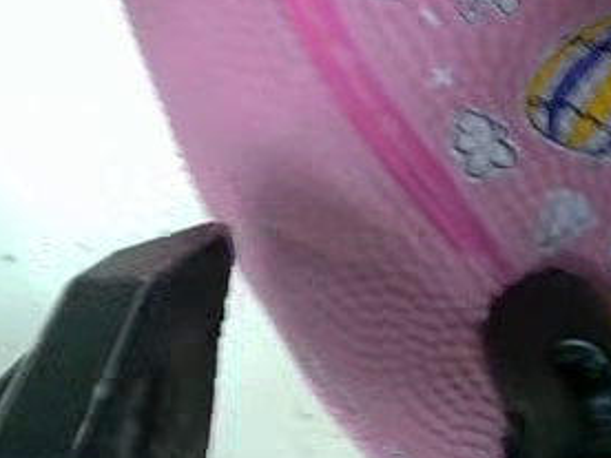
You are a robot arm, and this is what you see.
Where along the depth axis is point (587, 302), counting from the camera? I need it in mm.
99 mm, roughly.

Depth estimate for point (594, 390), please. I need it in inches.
Close to 3.5 in.

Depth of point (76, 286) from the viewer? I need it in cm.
That's 7.7 cm.

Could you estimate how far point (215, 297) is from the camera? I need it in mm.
Close to 98 mm.

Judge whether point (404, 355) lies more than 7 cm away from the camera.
Yes.

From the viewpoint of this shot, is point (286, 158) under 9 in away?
Yes.

